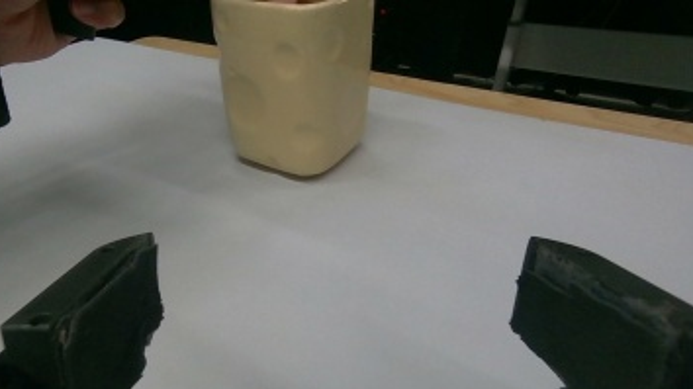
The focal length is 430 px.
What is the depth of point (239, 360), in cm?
18.6
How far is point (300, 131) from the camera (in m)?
0.266
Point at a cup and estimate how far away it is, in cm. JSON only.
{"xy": [294, 83], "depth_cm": 24.6}
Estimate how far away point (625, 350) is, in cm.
6.5
